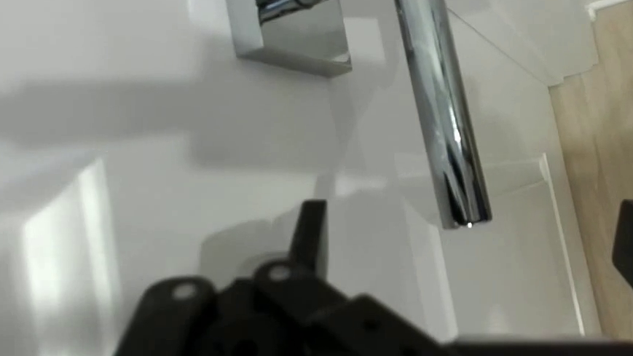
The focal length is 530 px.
Q1. Figure out whether point (100, 275) or the door handle at (435, 70) is nearer the camera.
A1. point (100, 275)

Q2. How far off is the door handle at (435, 70) from point (285, 202) in cm?
A2. 7 cm

Q3. farther from camera: point (399, 293) or point (298, 289)?
A3. point (399, 293)

